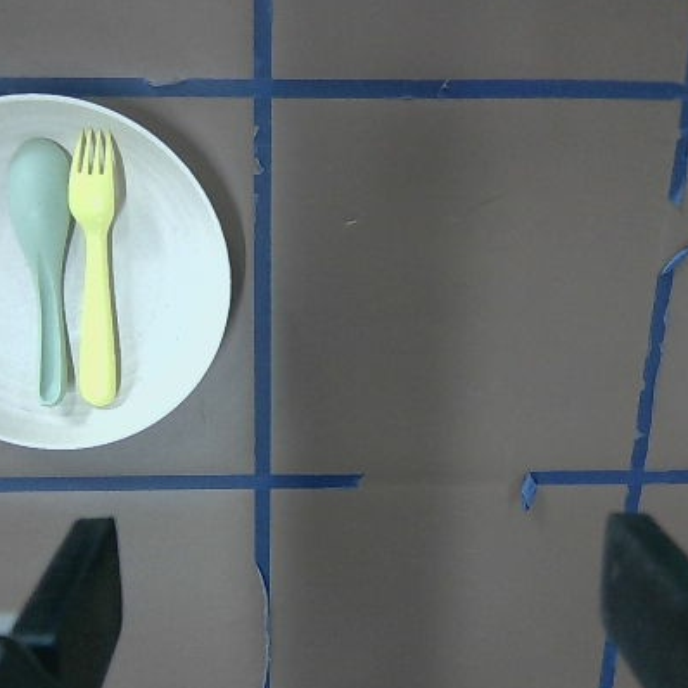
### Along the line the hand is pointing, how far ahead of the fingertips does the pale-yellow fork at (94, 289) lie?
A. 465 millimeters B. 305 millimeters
B

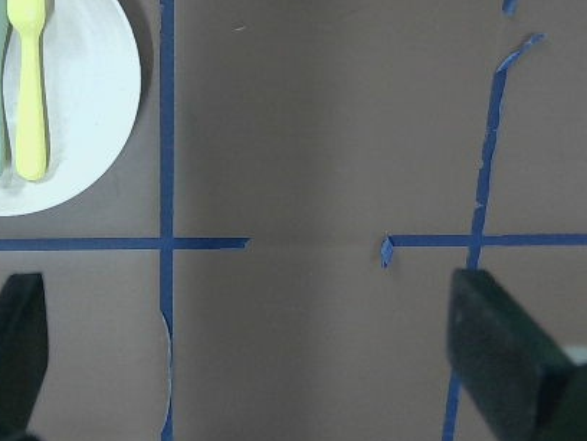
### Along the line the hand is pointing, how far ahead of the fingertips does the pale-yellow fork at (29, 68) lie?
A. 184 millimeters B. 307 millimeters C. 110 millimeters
B

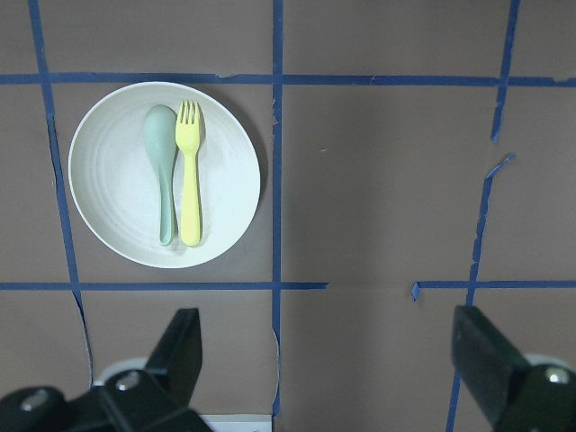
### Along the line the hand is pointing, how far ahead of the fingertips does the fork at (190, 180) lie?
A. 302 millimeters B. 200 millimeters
A

